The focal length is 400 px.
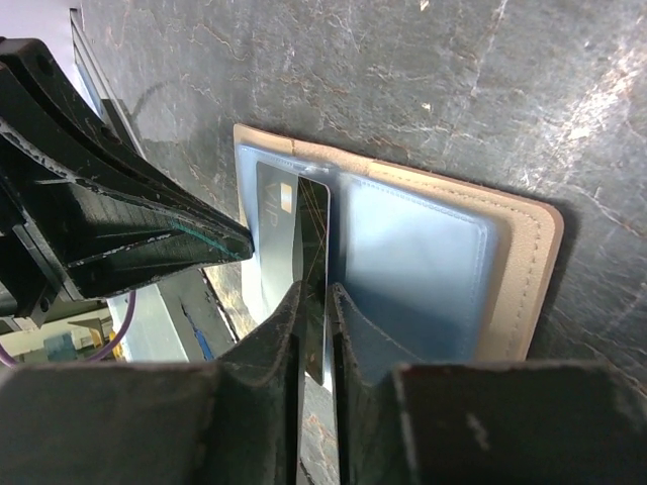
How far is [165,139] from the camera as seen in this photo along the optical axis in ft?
1.015

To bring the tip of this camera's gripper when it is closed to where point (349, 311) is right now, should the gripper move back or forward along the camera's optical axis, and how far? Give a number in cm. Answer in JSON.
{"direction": "back", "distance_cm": 3.9}

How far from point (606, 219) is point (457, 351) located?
0.167 ft

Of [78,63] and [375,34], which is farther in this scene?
[78,63]

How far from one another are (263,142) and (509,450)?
16.6cm

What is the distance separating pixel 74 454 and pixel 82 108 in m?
0.170

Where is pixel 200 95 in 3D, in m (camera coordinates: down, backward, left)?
(-0.088, -0.235, 0.072)

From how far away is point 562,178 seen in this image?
8.5cm

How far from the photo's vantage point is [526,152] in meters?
0.090

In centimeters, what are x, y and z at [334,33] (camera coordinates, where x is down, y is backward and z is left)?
(-7.1, -13.4, -0.4)

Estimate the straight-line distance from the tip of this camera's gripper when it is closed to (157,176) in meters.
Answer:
0.090

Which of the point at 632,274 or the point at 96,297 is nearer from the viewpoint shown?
the point at 632,274

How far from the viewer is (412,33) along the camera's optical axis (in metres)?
0.108

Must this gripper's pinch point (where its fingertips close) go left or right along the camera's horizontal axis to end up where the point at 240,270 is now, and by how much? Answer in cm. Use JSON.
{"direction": "left", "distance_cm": 4.7}

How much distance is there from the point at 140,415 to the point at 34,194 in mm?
152

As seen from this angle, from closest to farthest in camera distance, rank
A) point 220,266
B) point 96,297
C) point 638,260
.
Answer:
point 638,260
point 96,297
point 220,266

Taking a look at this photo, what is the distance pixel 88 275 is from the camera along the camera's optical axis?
0.580ft

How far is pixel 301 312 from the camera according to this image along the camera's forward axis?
0.122 metres

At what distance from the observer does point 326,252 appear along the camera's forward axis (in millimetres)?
148

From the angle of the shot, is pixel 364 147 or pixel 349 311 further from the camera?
pixel 364 147

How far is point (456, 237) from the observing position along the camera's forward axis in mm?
104

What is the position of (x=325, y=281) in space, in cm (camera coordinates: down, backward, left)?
(1.4, -15.2, -0.1)

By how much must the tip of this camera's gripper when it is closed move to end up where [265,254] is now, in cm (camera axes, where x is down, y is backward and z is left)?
(-1.3, -3.7, 2.4)

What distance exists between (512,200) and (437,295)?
1.34 inches

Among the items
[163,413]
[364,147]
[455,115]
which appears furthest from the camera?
[364,147]

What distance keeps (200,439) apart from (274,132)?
157 mm

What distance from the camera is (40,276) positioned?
16.8cm
